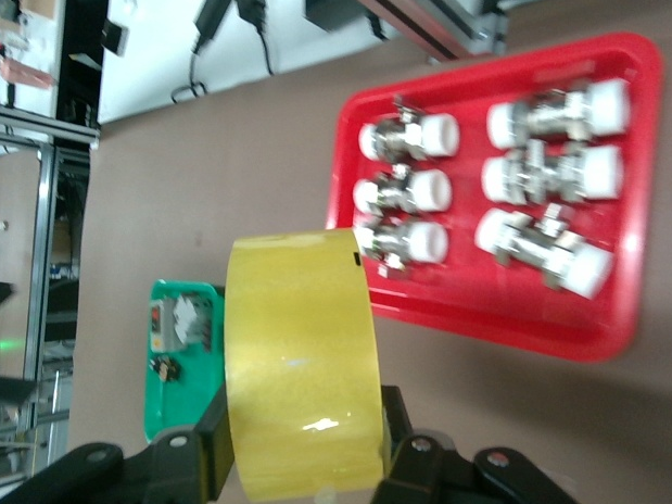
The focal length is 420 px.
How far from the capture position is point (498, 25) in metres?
0.423

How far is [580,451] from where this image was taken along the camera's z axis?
13.88 inches

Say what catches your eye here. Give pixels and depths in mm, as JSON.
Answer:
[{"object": "tape", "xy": [301, 370], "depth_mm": 126}]

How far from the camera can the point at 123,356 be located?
3.399ft

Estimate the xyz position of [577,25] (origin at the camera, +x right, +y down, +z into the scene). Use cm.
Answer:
(21.8, -20.5, 37.5)

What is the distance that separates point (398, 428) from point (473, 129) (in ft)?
1.254

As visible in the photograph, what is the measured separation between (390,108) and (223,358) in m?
0.477

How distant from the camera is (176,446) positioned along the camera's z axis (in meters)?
0.114

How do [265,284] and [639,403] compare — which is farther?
[639,403]

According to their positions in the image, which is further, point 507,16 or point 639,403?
point 507,16

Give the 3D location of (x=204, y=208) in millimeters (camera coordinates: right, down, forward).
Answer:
(-251, -84, 807)

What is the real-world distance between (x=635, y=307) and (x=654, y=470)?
0.125 m

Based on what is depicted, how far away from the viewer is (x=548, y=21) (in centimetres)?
39.2

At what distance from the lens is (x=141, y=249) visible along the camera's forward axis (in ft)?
3.277

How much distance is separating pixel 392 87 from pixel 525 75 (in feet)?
0.494

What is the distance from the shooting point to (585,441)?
1.150 ft

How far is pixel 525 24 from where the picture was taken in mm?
407

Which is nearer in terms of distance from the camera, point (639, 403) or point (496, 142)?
point (639, 403)
